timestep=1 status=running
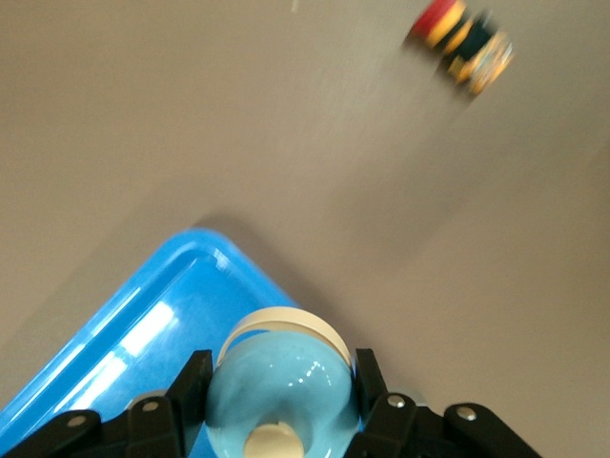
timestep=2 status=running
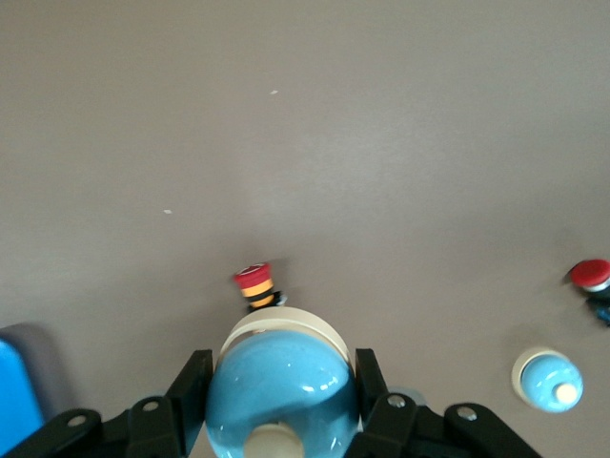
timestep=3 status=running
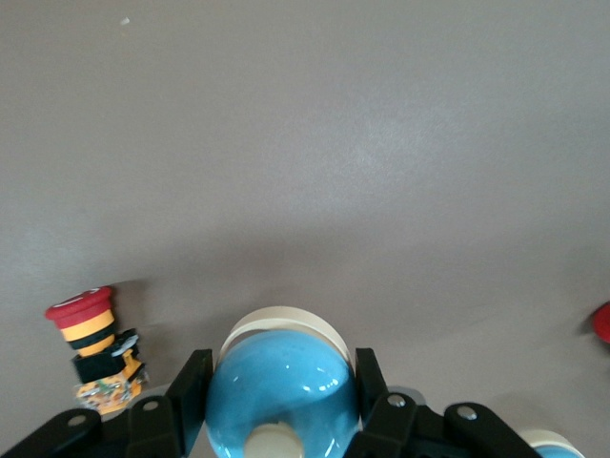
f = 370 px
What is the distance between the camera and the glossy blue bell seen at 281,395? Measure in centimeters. 12.1 centimeters
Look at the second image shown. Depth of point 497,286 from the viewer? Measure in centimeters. 40.5 centimeters
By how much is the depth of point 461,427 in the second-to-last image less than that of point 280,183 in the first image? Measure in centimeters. 21.7 centimeters
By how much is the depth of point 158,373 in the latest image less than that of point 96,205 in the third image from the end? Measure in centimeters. 4.7 centimeters
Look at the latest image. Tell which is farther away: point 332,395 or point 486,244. point 486,244
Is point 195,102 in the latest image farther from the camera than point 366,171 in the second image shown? no
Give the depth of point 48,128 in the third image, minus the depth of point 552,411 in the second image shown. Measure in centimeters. -16.8 centimeters
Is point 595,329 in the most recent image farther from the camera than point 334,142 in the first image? no
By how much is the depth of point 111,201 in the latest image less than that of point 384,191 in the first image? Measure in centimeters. 6.5 centimeters
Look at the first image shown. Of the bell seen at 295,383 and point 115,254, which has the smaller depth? the bell seen at 295,383
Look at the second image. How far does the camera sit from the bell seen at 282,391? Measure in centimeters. 12.3 centimeters
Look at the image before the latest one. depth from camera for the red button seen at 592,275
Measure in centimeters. 38.1 centimeters
